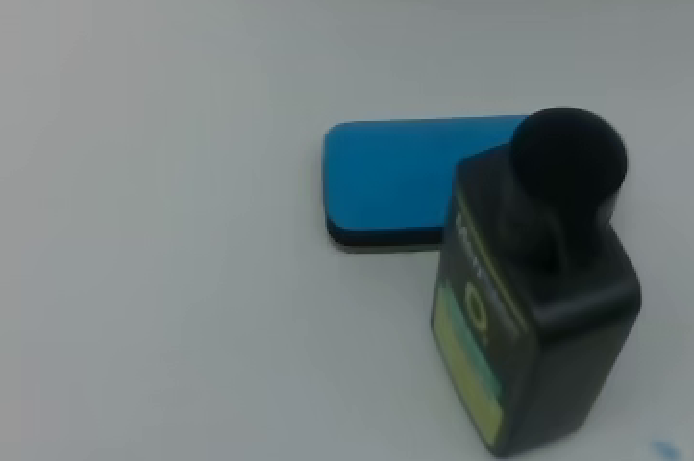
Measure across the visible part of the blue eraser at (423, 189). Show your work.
Physical size ≈ 5.0 cm
Endpoints: (421, 119), (426, 246)
Size in the image = √((426 - 421)² + (246 - 119)²) = 127 px
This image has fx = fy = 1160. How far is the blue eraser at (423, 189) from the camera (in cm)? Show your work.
Distance = focal length · physical size / size in the image = 1160 · 5.0 / 127 = 45.7 cm
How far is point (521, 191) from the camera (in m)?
0.299
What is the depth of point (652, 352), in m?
0.431
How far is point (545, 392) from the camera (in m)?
0.354
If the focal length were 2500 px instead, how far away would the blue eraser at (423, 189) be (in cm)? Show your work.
Distance = focal length · physical size / size in the image = 2500 · 5.0 / 127 = 98.4 cm
